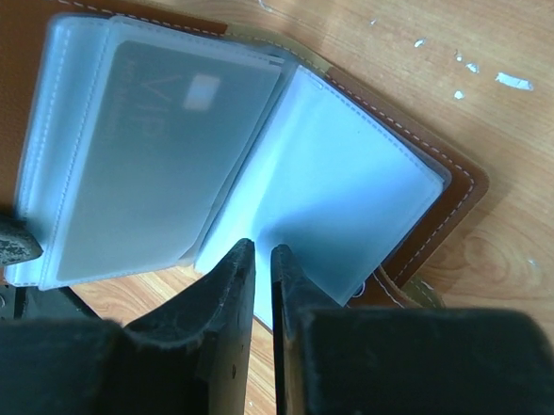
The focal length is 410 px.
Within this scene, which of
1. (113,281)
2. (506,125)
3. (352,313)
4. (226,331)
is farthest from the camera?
(113,281)

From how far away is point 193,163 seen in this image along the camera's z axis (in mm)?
126

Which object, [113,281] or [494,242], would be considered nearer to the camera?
[494,242]

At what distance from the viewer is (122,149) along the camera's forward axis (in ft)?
0.353

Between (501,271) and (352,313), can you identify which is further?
(501,271)

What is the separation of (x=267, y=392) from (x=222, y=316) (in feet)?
0.400

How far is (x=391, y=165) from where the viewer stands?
0.360 feet

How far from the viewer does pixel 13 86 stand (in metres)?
0.087

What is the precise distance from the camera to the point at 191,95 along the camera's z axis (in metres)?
0.109

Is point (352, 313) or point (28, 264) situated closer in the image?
point (352, 313)

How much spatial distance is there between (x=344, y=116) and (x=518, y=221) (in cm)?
5.7

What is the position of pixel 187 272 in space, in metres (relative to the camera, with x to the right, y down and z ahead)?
(-0.042, 0.030, 0.190)

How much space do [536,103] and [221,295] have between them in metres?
0.092

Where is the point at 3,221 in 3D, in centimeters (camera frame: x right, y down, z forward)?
(-7.2, 0.4, 10.7)

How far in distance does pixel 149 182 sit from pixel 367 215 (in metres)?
0.065

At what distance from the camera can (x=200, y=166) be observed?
12.9 cm

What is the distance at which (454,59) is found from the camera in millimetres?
108

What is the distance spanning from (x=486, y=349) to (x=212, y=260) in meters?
0.135

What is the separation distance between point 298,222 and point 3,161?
8.4 cm

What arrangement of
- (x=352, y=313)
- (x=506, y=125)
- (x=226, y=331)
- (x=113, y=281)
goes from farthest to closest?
(x=113, y=281)
(x=506, y=125)
(x=226, y=331)
(x=352, y=313)

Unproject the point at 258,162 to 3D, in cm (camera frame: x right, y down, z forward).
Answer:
(-0.6, -1.6, 13.9)

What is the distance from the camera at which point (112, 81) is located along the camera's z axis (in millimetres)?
94

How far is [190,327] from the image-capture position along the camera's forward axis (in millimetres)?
74
